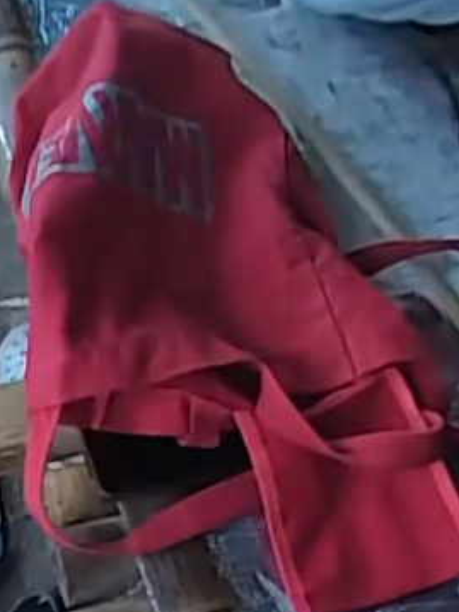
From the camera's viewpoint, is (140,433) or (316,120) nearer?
(140,433)

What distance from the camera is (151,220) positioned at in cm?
69.9

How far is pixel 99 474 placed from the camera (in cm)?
63.2

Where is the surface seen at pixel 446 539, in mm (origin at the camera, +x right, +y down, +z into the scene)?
(135, 144, 636)

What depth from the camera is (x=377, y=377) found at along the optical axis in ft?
2.220

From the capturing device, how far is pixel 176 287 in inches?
26.95

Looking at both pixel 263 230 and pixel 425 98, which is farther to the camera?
pixel 425 98

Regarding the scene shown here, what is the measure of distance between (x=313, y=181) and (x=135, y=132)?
0.151 meters

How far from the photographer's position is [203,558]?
2.071 ft

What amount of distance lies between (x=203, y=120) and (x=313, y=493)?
11.35 inches

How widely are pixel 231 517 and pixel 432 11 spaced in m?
0.435

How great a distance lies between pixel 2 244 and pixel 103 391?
1030 mm

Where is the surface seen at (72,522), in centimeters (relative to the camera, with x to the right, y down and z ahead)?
(-10.1, 13.9, 66.2)

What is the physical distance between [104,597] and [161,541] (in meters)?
0.054

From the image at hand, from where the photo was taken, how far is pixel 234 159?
0.752 m

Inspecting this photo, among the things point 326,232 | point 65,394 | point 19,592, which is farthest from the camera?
point 19,592

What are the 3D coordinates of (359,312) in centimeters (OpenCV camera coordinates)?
(8.7, 0.5, 71.2)

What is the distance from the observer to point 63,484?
672mm

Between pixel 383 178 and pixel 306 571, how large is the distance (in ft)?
1.149

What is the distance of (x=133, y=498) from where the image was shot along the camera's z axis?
2.103ft

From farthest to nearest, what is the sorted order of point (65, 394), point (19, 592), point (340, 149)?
point (19, 592) → point (340, 149) → point (65, 394)

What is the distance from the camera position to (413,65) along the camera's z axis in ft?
2.996

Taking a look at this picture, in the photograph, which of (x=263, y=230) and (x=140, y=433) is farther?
(x=263, y=230)
